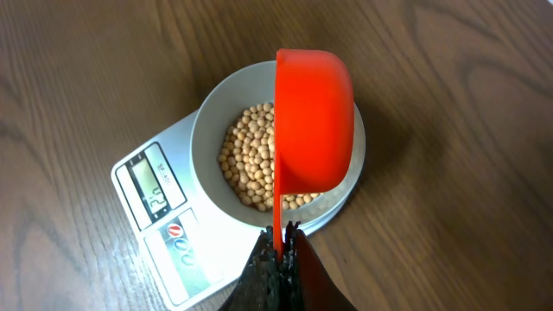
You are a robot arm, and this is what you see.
[request] camera to the scoop at [313, 122] distance pls
[reply] 9.0 cm.
[request] I need to know which is nearer the camera, the bowl at [203, 130] or the point at [498, 60].
[reply] The bowl at [203, 130].
[request] What's the depth to the point at [192, 43]?
[reply] 31.4 cm.
